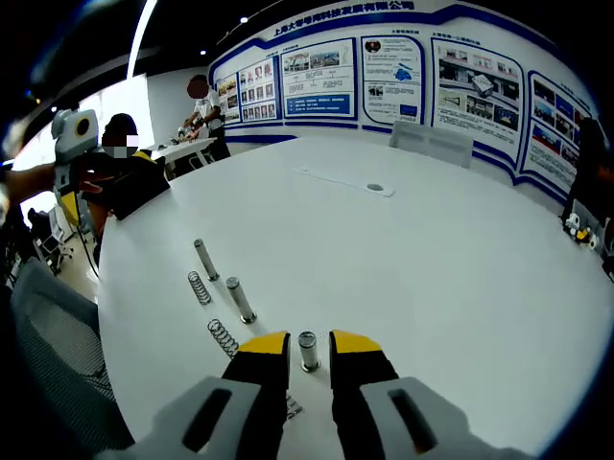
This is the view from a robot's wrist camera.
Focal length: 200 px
### depth from camera for the surface at (255, 310)
0.20 meters

### Please tell me the depth of the surface at (475, 231) as seen from the camera.
0.30 meters

### In this picture, how far from the camera is the surface at (295, 378)?
0.14 meters

